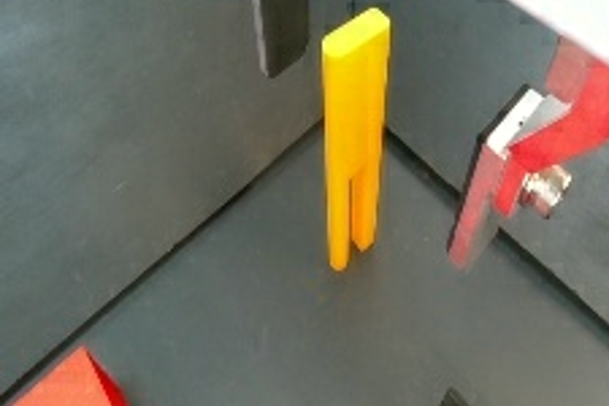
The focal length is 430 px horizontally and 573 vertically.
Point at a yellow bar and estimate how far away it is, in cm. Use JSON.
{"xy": [353, 139], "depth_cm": 24.9}
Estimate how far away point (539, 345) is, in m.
0.302
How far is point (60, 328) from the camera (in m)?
0.293
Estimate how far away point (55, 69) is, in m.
0.285
